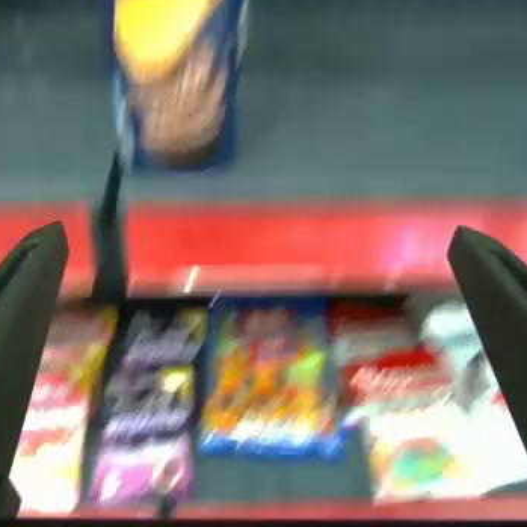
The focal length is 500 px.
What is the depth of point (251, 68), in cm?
34.2
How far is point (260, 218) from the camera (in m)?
0.246
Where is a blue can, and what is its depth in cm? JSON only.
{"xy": [177, 74], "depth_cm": 21.5}
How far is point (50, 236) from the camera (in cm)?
11.7
